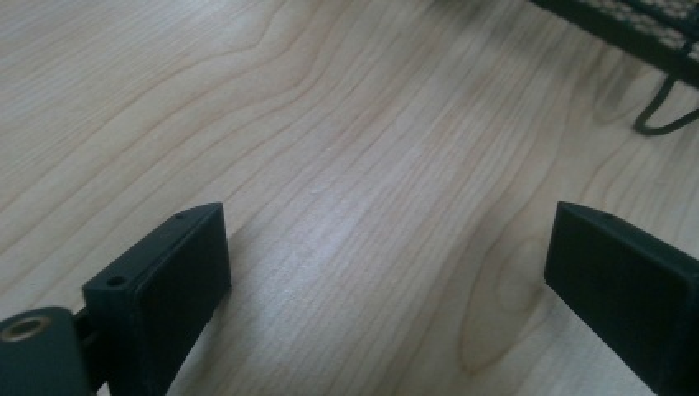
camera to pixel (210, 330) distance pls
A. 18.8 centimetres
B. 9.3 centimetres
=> B. 9.3 centimetres
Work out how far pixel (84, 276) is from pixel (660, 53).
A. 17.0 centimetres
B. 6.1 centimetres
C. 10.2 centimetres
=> A. 17.0 centimetres
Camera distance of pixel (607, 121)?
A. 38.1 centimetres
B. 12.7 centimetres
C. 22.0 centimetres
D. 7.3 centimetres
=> B. 12.7 centimetres
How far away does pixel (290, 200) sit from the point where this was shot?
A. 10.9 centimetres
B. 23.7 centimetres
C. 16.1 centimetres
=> A. 10.9 centimetres
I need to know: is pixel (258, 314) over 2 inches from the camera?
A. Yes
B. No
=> A. Yes
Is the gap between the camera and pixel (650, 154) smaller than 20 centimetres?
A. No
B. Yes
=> B. Yes
